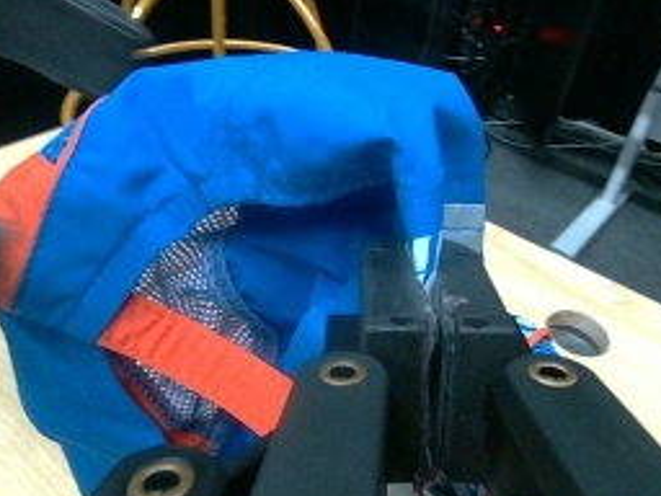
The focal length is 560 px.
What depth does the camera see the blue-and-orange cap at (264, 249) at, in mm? Around 132 mm.
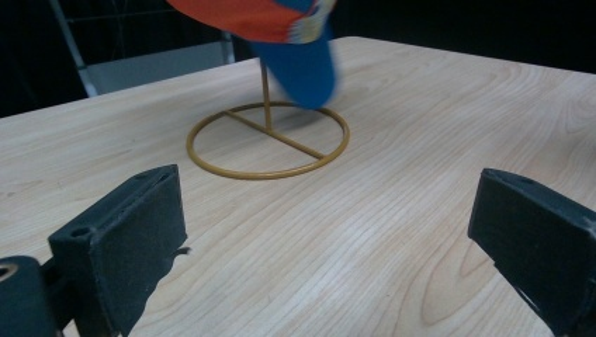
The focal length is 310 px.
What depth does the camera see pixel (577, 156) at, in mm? Around 259 mm.
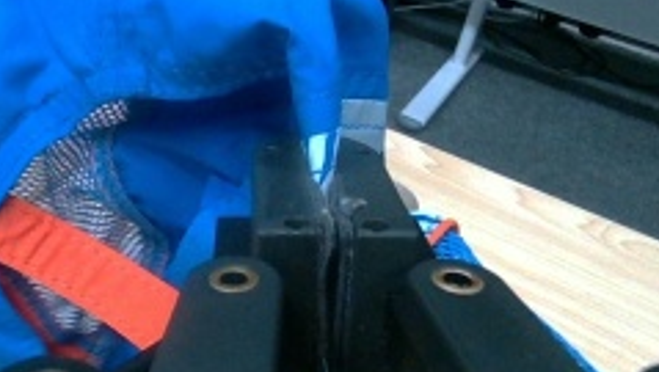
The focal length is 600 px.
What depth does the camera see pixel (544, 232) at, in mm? Around 467 mm.
